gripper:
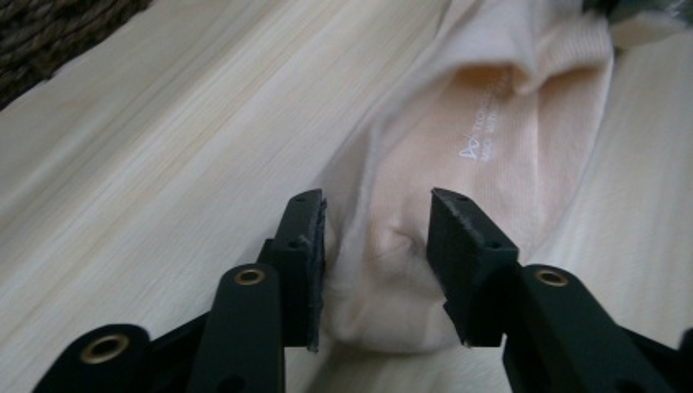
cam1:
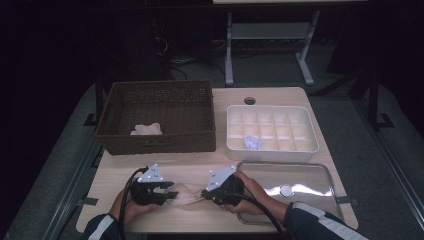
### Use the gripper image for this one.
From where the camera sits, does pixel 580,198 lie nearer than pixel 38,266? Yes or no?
No.

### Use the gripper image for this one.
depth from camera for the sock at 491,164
The camera sees the sock at 491,164 at a depth of 12.4 centimeters.

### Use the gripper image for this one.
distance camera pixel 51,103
The depth of pixel 51,103 is 13.7 centimeters.

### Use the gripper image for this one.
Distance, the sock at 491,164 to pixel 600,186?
As the crow flies, the sock at 491,164 to pixel 600,186 is 5.3 centimeters.

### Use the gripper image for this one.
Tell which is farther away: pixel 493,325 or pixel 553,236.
Between pixel 493,325 and pixel 553,236, the object deeper in the scene is pixel 553,236.

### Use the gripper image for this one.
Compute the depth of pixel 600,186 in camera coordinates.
In camera coordinates, pixel 600,186 has a depth of 14.0 centimeters.

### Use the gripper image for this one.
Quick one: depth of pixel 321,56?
Pixel 321,56 lies at roughly 15.9 centimeters from the camera.

